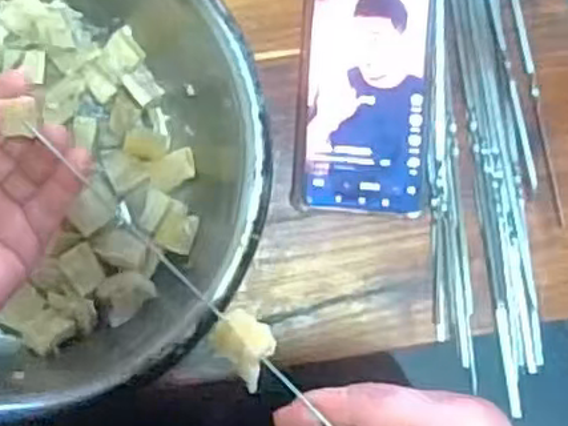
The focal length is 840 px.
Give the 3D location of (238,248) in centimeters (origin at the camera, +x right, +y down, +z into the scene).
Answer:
(-2.4, 1.8, 43.1)

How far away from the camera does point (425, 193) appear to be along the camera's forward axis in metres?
0.54

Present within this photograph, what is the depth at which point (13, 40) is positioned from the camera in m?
0.49

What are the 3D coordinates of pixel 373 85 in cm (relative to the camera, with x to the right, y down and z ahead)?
(5.4, -8.0, 53.6)

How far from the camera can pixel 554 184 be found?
556mm

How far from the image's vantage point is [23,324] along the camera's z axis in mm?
488

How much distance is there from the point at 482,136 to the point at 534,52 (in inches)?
2.56

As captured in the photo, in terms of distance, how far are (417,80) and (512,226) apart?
4.40 inches

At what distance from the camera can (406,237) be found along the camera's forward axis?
1.793ft

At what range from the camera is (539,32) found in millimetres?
563

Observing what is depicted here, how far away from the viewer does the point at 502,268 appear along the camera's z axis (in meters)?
0.55

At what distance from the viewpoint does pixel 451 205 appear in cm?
54.7

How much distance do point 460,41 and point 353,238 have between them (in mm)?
146

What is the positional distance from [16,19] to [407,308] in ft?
0.99

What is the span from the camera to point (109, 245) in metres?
0.50

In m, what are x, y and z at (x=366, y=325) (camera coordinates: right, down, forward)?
(0.050, 0.071, 0.537)

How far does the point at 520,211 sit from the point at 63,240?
0.29 m
